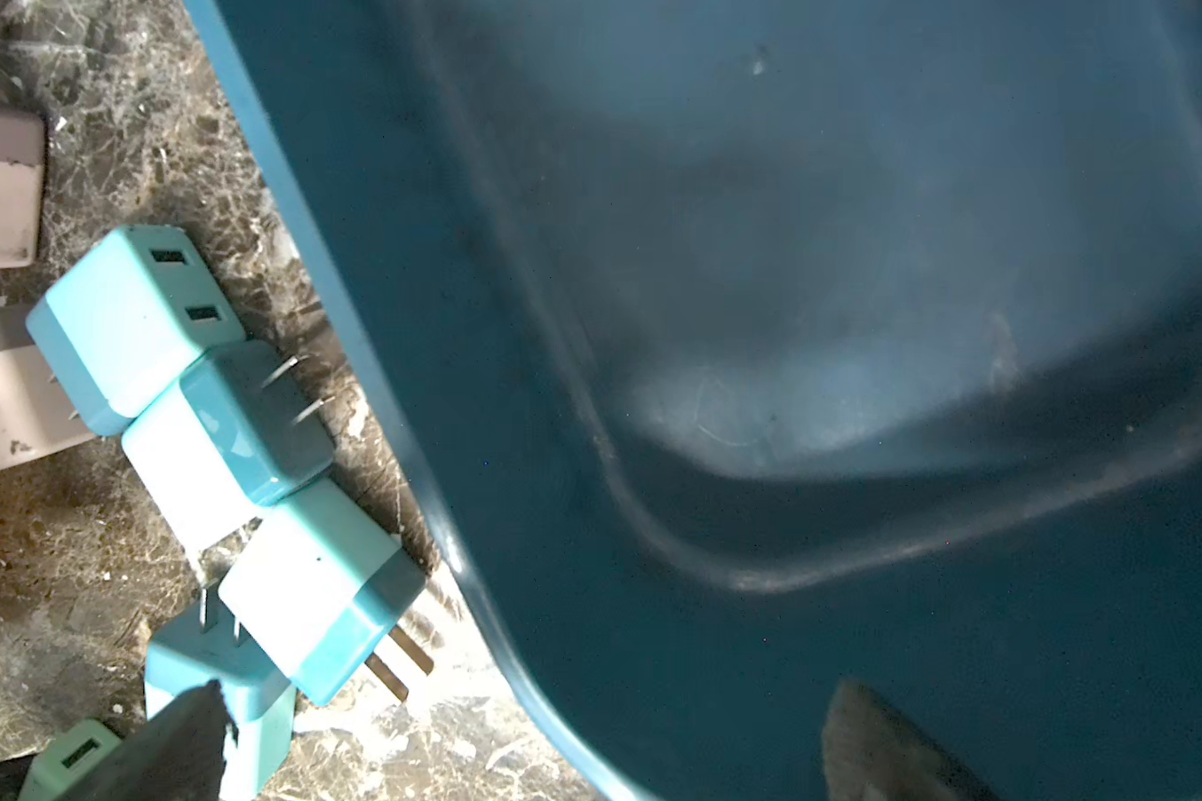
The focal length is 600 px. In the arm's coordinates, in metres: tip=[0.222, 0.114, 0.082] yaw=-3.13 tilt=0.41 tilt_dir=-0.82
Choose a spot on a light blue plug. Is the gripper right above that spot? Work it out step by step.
Light blue plug: pixel (125, 321)
Where the gripper would land: (529, 688)
Gap right in the image ≈ -0.124 m
Gap up in the image ≈ 0.050 m
Image right, in the arm's axes = (cos(yaw), sin(yaw)) = (cos(-3.13), sin(-3.13)) = (-1.000, -0.012)
Image up, in the arm's axes = (-sin(yaw), cos(yaw)) = (0.012, -1.000)
Move = gap right × image right + gap up × image up = -0.124 × (-1.000, -0.012) + 0.050 × (0.012, -1.000) = (0.125, -0.049) m
Goal = tip + move = (0.222, 0.114) + (0.125, -0.049) = (0.347, 0.065) m
Length of the move = √(0.125² + (-0.049)²) = 0.134 m
Lined up (within 0.02 m)? 0.134 ≥ 0.02, so no
